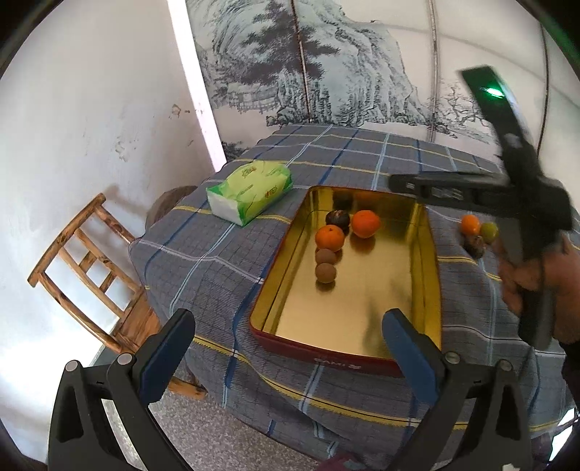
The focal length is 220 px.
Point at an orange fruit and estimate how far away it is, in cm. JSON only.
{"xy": [329, 237], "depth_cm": 27.9}
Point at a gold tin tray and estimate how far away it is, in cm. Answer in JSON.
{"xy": [305, 319], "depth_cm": 23.5}
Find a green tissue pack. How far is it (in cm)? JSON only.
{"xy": [252, 187], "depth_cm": 35.0}
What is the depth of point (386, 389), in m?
0.165
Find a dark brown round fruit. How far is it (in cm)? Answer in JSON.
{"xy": [325, 272], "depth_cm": 25.2}
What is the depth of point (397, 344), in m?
0.084
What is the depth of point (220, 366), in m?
0.213
